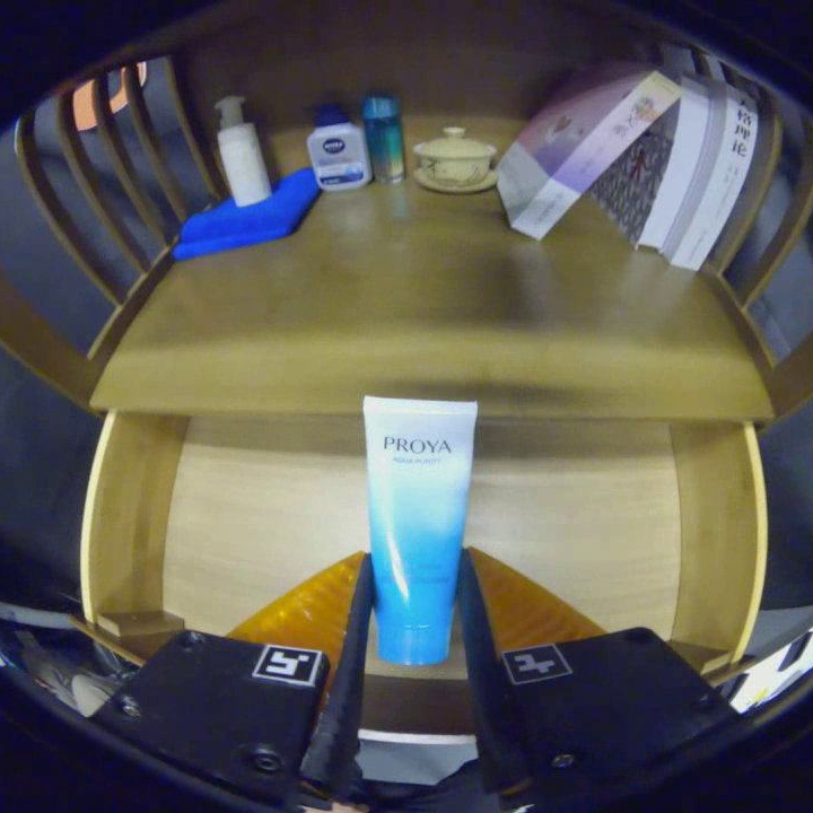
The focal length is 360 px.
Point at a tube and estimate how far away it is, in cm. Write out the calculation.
Position in the image: (419, 530)
Edges: (369, 531), (463, 535)
Apparent size = √((463 − 369)² + (535 − 531)²) = 94 px
True size ≈ 3.3 cm
Depth = focal length × true size / apparent size = 360 × 3.3 / 94 = 12.6 cm
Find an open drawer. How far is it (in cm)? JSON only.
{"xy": [134, 508], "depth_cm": 22.7}
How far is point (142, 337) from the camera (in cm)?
23.5
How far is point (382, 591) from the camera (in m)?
0.12
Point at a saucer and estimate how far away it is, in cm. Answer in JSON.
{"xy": [456, 188], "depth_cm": 29.7}
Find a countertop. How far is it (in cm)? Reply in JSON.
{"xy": [422, 326], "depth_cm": 21.9}
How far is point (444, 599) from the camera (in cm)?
11.4
